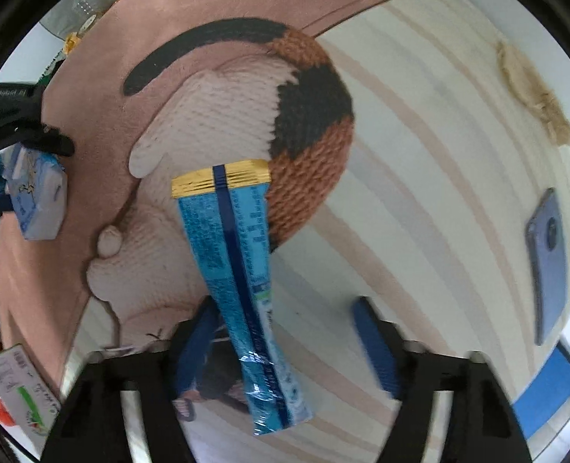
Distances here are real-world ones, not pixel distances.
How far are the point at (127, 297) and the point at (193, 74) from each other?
131 millimetres
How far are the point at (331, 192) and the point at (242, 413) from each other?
141 millimetres
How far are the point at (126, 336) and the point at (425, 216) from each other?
187 millimetres
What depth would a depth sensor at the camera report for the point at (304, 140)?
99 millimetres
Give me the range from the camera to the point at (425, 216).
99 millimetres
